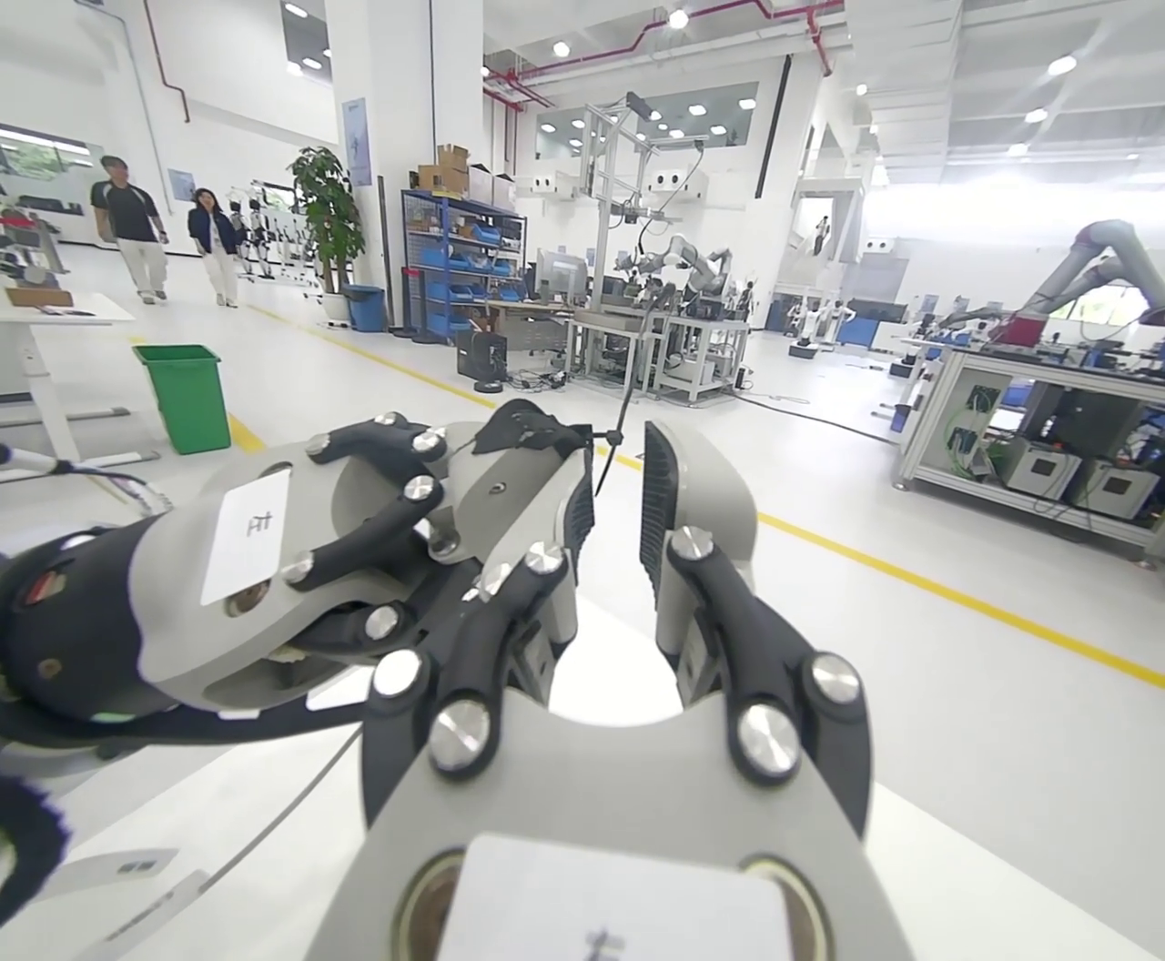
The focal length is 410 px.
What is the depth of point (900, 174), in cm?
565.1
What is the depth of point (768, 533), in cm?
202.6
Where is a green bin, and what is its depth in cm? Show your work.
Position in the image: (185, 398)
Endpoints: (174, 345), (191, 454)
Apparent size = sqrt((191 - 174)^2 + (454 - 345)^2) = 110 px
Physical size: about 50.5 cm
Depth = focal length * physical size / apparent size = 410 * 50.5 / 110 = 188.2 cm
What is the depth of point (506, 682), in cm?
6.7
